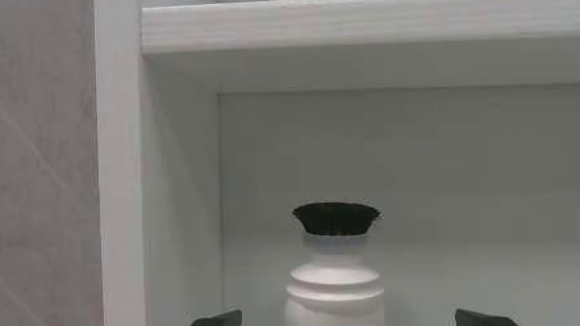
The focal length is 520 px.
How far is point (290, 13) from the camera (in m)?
0.186
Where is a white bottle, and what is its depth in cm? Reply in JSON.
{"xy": [334, 305], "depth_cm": 19.9}
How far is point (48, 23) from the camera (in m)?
0.305
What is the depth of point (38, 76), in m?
0.307
